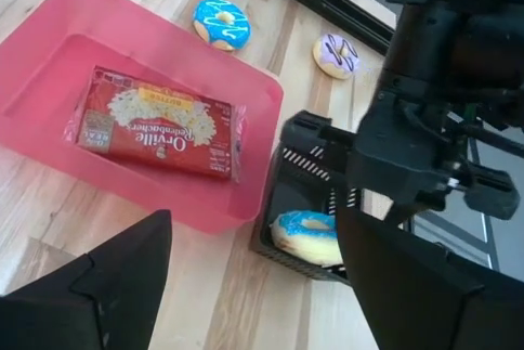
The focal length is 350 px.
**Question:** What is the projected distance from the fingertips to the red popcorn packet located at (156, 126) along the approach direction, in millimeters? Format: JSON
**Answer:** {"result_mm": 262}

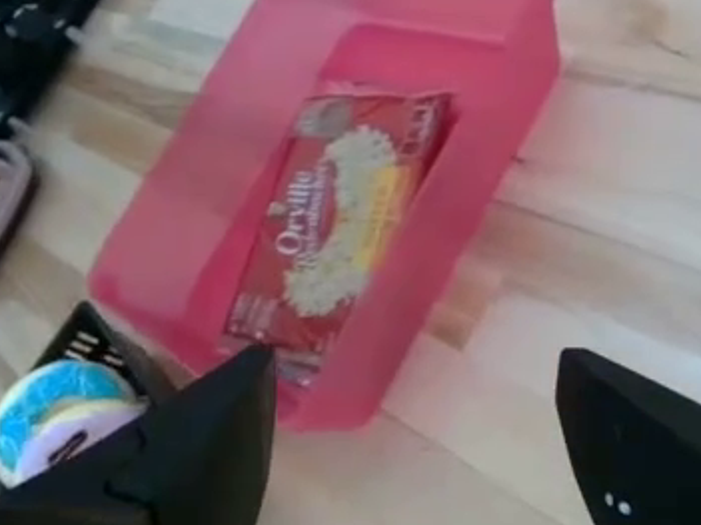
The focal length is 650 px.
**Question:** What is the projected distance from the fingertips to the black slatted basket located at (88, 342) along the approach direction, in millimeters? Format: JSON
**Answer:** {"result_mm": 260}

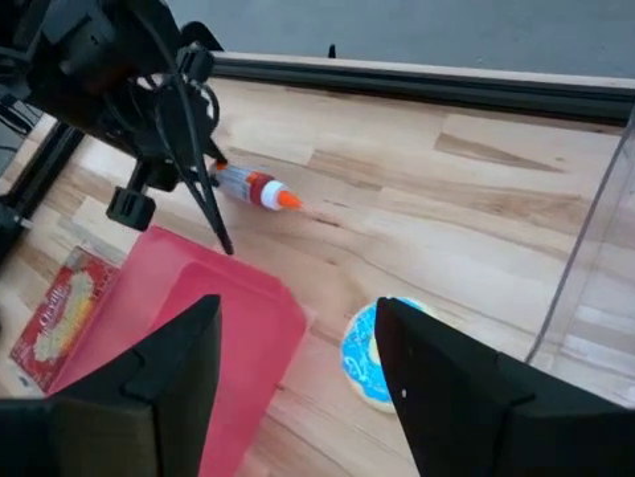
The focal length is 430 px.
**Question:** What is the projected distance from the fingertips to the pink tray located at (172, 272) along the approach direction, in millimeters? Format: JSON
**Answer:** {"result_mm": 333}

